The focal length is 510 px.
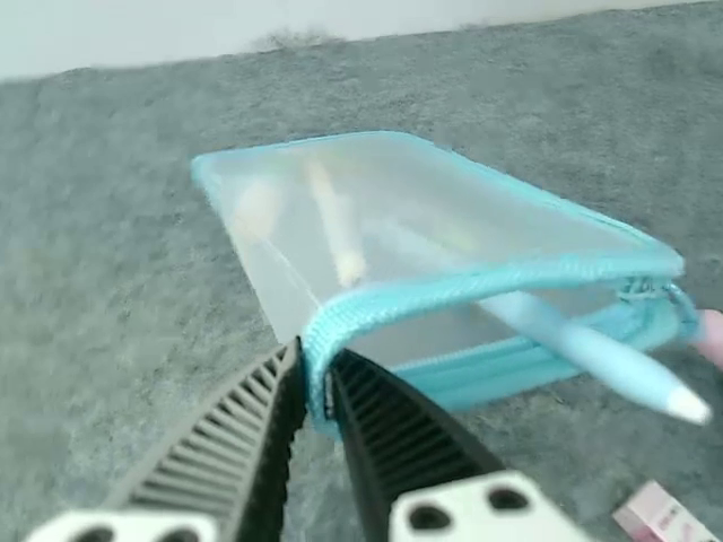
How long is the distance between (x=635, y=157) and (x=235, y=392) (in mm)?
306

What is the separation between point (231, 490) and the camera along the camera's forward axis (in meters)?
0.080

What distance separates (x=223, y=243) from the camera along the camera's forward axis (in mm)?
293

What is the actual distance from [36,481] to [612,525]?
0.226m

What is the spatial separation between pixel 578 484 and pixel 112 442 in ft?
0.627

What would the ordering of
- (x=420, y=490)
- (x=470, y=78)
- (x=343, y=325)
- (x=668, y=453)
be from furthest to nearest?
1. (x=470, y=78)
2. (x=668, y=453)
3. (x=343, y=325)
4. (x=420, y=490)

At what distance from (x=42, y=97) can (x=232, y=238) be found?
0.245 meters

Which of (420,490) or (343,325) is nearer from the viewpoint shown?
(420,490)

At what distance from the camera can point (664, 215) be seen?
28.2 cm

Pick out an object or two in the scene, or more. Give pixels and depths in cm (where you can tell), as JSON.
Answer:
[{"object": "pen", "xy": [588, 352], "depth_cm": 13.8}, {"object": "grey carpet", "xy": [114, 282], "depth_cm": 27.6}, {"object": "pouch", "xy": [417, 226]}]

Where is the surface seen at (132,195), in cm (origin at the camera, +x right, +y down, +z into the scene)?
(-14.4, -4.9, 32.4)

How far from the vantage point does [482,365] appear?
0.143 metres

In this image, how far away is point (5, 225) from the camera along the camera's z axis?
0.311 m

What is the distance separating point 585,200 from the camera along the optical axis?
0.295m

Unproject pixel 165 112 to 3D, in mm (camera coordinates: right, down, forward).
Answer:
(-146, -121, 383)

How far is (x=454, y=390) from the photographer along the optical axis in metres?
0.139

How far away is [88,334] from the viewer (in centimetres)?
25.5

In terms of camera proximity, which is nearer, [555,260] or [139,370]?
[555,260]
